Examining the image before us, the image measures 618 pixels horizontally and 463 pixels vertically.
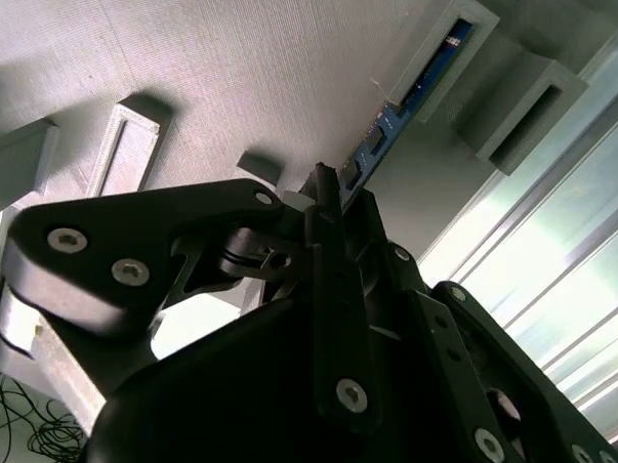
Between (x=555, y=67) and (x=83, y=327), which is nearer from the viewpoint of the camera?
(x=83, y=327)

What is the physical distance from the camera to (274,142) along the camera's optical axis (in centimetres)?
15.8

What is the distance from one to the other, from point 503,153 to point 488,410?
91mm

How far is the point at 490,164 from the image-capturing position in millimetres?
159

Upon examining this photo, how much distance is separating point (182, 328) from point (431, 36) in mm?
184

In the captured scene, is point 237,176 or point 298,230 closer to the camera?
point 298,230

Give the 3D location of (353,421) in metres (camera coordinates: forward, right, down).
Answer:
(0.062, 0.007, 0.029)

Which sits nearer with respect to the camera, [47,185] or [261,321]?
[261,321]

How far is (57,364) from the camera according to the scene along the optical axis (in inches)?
2.65

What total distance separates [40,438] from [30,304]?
74.35 inches

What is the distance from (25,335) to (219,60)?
0.354 ft

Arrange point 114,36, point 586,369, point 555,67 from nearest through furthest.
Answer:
1. point 555,67
2. point 114,36
3. point 586,369

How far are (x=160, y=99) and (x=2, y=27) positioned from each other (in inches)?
2.26

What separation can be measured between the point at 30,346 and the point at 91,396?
0.02 meters

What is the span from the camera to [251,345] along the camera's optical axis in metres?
0.07

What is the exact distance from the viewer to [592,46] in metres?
0.14

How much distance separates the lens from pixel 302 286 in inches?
3.78

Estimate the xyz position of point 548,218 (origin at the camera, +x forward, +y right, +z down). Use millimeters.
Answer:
(177, 105, -6)

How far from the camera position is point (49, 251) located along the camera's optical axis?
6.9 cm

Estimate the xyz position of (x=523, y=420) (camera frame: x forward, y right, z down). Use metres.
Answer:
(0.088, 0.046, 0.041)

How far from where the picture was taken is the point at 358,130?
15.5 cm

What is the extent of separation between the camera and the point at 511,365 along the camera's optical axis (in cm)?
9.6

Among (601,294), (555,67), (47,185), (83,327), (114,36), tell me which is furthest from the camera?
(601,294)
